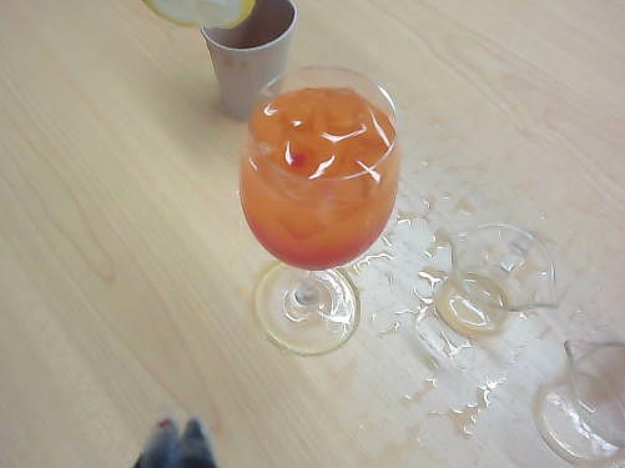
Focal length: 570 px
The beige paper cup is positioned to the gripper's right.
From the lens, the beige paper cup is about 16.8 inches away.
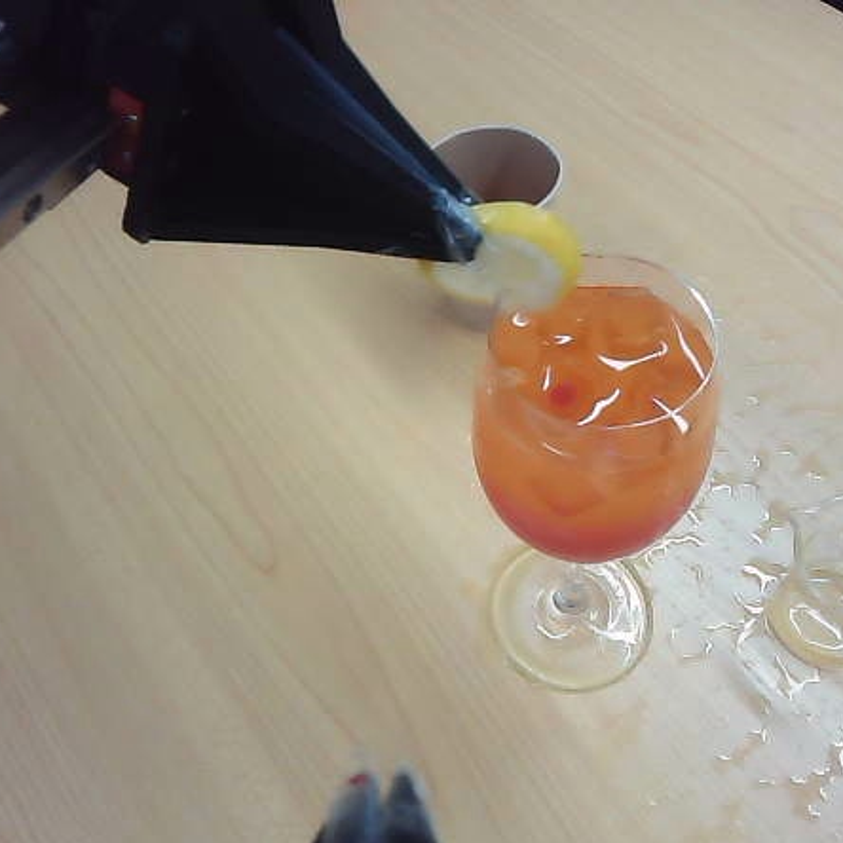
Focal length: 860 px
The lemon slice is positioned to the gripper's right.
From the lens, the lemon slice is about 9.0 inches away.
